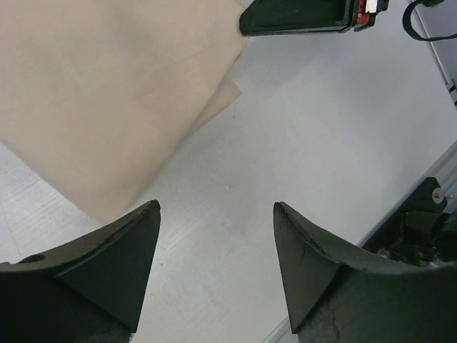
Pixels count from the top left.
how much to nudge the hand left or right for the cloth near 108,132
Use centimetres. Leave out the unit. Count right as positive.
-11.3
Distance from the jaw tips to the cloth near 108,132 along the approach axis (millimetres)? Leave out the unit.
123
